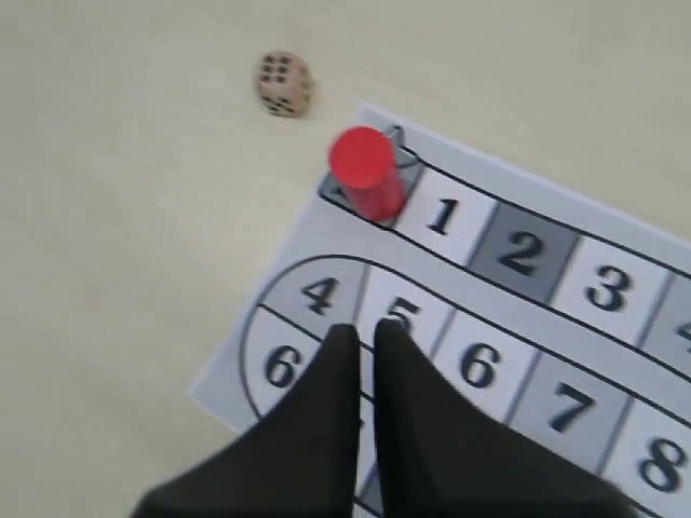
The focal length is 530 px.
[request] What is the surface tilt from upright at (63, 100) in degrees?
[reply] about 90°
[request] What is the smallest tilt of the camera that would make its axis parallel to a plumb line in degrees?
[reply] about 18°
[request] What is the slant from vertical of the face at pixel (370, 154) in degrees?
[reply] about 89°
